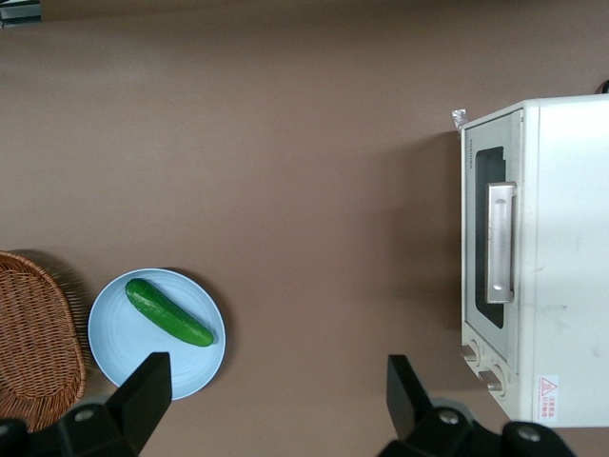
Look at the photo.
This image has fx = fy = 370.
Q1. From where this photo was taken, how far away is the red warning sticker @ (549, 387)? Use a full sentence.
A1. The red warning sticker @ (549, 387) lies at roughly 15.6 inches from the camera.

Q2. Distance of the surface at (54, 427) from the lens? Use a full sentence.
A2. From the viewpoint of this photo, the surface at (54, 427) is 3.8 inches away.

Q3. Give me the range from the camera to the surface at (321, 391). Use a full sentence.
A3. From where the picture was taken, the surface at (321, 391) is about 24.6 inches away.

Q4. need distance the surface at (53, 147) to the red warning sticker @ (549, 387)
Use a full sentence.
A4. The surface at (53, 147) and the red warning sticker @ (549, 387) are 29.8 inches apart.

